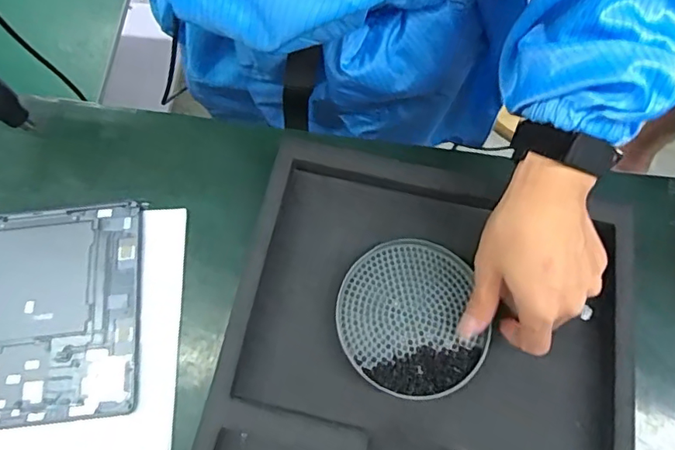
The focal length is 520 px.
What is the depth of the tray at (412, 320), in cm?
40.2
